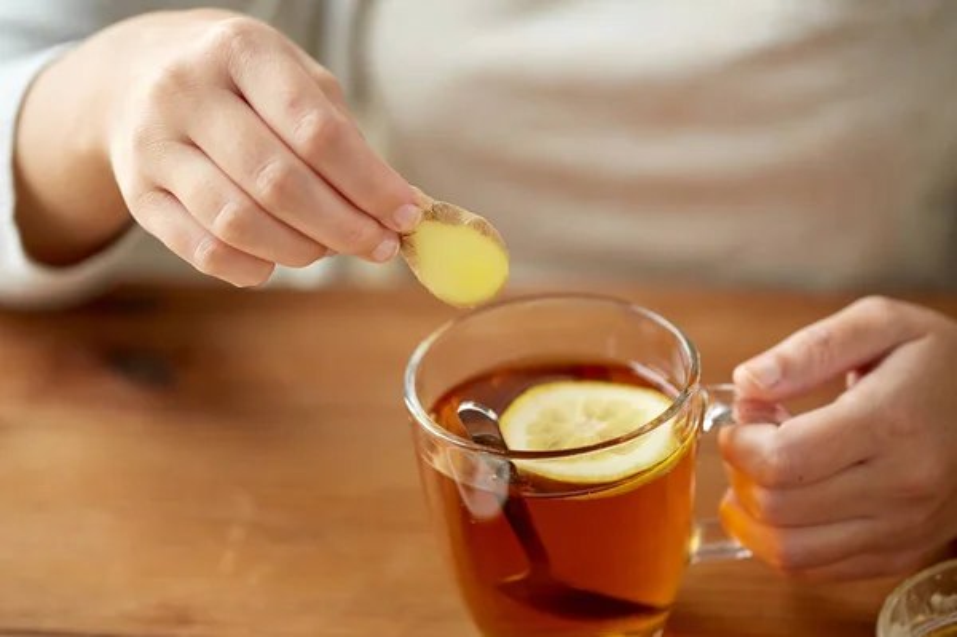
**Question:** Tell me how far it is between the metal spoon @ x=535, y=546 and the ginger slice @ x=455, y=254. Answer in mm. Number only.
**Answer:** 86

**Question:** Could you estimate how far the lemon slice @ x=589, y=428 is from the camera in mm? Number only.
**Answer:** 510

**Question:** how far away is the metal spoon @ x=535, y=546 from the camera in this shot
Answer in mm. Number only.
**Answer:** 491

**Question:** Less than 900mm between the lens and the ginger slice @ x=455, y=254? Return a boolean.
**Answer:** True

